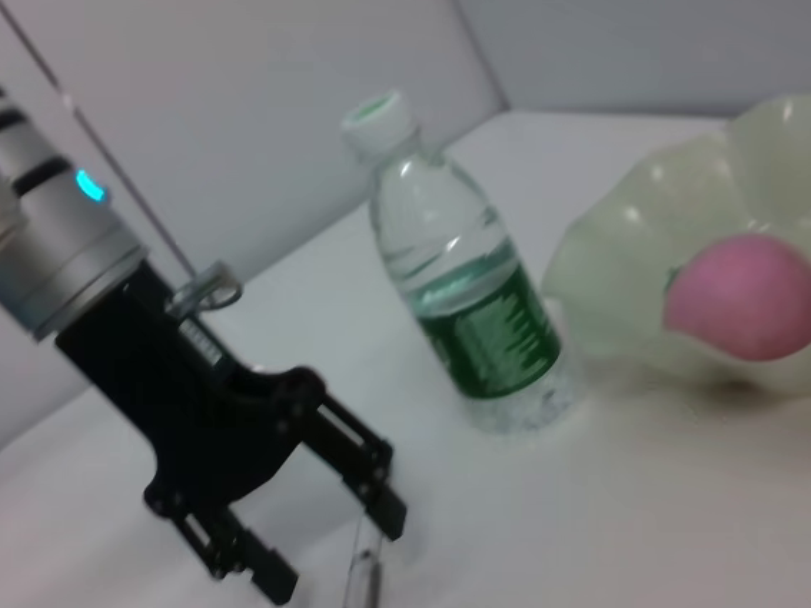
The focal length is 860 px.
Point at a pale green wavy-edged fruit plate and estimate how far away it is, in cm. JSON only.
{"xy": [741, 178], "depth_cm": 46.8}
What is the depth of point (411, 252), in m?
0.392
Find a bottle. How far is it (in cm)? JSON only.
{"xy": [452, 263], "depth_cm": 39.0}
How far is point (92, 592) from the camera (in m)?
0.508
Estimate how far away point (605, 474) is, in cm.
38.4
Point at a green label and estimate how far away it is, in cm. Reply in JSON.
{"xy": [497, 345], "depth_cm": 40.3}
